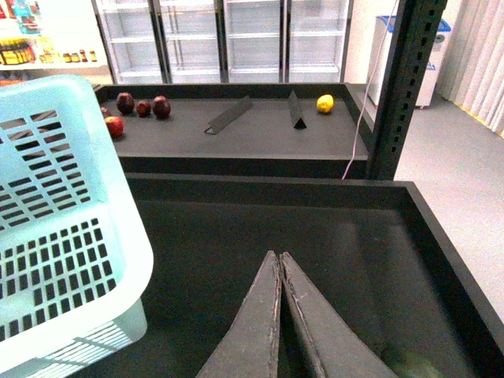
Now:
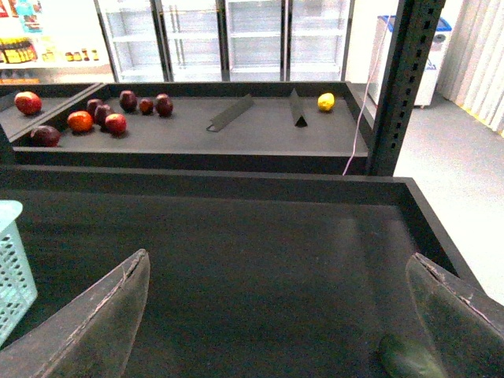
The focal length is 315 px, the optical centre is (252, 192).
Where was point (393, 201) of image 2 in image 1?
[394, 206]
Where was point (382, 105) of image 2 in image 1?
[382, 108]
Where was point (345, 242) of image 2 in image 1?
[345, 248]
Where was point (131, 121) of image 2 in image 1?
[128, 124]
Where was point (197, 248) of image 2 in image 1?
[194, 255]
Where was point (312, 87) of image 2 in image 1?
[311, 89]
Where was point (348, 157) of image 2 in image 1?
[348, 161]
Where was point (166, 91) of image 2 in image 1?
[164, 93]
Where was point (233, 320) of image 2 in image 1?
hidden
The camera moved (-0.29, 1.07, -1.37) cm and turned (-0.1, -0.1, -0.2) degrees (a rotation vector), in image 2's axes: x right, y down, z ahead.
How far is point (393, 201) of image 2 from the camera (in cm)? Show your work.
Same point in image 1: (394, 206)
Lens distortion: small
Without the rotation = (394, 206) rotated by (0.1, 0.1, 0.2) degrees = (395, 206)
Parallax in y = 206 − 201 = 5 px, too small to triangulate
Depth ≈ 76.2 cm
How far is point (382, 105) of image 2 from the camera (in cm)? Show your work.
Same point in image 1: (382, 108)
Lens distortion: small
Without the rotation = (382, 108) rotated by (0.1, 0.1, 0.2) degrees = (383, 108)
Parallax in y = 108 − 105 = 3 px, too small to triangulate
Depth ≈ 69.9 cm
